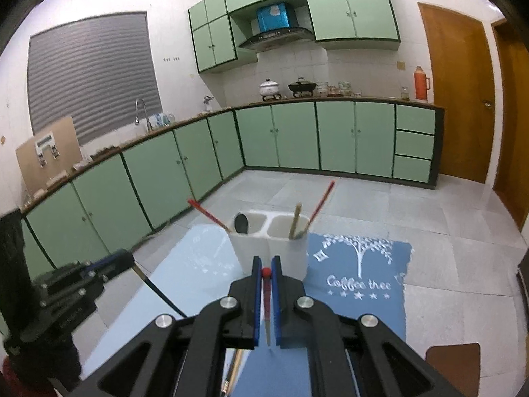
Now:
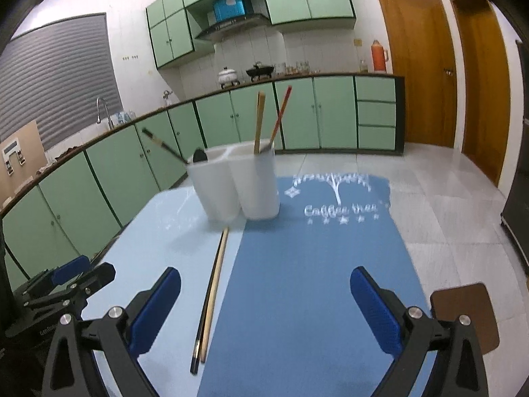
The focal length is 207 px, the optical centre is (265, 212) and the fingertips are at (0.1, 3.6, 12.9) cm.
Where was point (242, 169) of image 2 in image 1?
[278, 247]
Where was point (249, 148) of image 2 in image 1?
[287, 220]
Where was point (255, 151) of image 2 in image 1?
[292, 238]
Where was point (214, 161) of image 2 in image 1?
[254, 235]
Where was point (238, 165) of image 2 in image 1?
[275, 243]
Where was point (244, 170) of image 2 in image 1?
[280, 248]
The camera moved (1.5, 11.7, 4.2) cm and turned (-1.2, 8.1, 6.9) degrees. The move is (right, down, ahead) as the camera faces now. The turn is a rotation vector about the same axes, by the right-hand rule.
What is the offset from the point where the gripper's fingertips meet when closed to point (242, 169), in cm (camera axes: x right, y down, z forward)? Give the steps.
Match in image 1: (278, 247)
Lens distortion: small
Without the rotation = (278, 247) rotated by (1.2, -8.1, -6.9) degrees = (253, 243)
Shift in y = 243 - 169 = 74 px
Pixels from centre = 243 - 212 = 31 px
Depth = (focal length * move down - pixels from centre * move ahead) / shift = (207 * 11.7 - 31 * 4.2) / 74 = (2421.9 - 130.2) / 74 = 2291.7 / 74 = 31.0 cm
Right of the camera = (x - centre x) * depth / focal length = (242 - 265) * 31.0 / 207 = -3.4 cm
Down from the camera = (y - centre y) * depth / focal length = (169 - 212) * 31.0 / 207 = -6.4 cm
From the fingertips = (right, down, depth) - fingertips = (-3.4, -6.4, 31.0) - (0.1, 3.6, 12.9) = (-3.5, -10.0, 18.1) cm
Would the fingertips close on that exact spot? no
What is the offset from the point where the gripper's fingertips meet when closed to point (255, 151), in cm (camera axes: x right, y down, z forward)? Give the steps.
Match in image 1: (292, 238)
Lens distortion: small
Without the rotation = (292, 238) rotated by (1.2, -8.1, -6.9) degrees = (265, 232)
Shift in y = 232 - 151 = 81 px
Pixels from centre = 232 - 212 = 20 px
Depth = (focal length * move down - pixels from centre * move ahead) / shift = (207 * 11.7 - 20 * 4.2) / 81 = (2421.9 - 84) / 81 = 2337.9 / 81 = 28.9 cm
Right of the camera ≈ -1.4 cm
Down from the camera ≈ -8.8 cm
From the fingertips = (right, down, depth) - fingertips = (-1.4, -8.8, 28.9) - (0.1, 3.6, 12.9) = (-1.5, -12.4, 16.0) cm
Would the fingertips close on that exact spot? no
